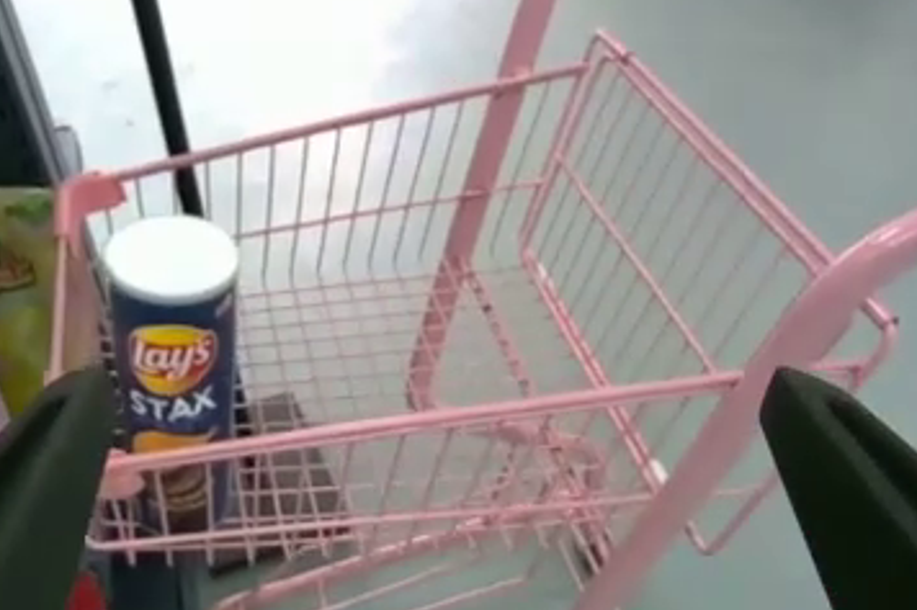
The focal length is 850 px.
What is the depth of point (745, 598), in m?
1.251
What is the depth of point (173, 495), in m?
0.516
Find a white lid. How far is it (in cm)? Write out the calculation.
Location: (171, 256)
Edges: (101, 261), (238, 261)
Size in the image = 238 - 101 = 137 px
Actual size ~ 6.7 cm
Distance = focal length * actual size / size in the image = 850 * 6.7 / 137 = 41.6 cm
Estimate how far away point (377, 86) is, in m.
2.074
